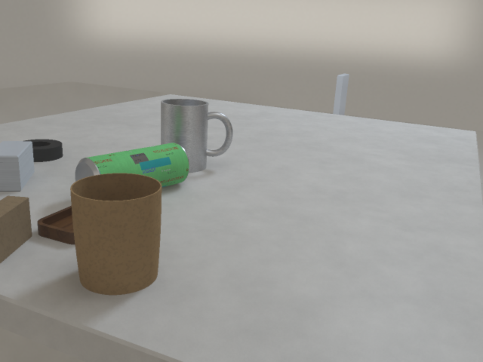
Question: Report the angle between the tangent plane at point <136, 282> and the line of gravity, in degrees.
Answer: 4 deg

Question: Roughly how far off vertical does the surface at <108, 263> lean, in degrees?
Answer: 3 deg

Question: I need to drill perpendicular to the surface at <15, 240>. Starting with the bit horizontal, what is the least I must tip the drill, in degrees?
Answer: 0 deg

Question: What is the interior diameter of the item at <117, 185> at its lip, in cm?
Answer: 7 centimetres

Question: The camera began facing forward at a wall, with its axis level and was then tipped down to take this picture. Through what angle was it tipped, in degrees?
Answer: 18 deg

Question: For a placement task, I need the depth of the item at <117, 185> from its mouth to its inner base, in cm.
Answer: 7 centimetres

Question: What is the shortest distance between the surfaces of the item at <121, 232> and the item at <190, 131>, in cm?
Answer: 26 centimetres

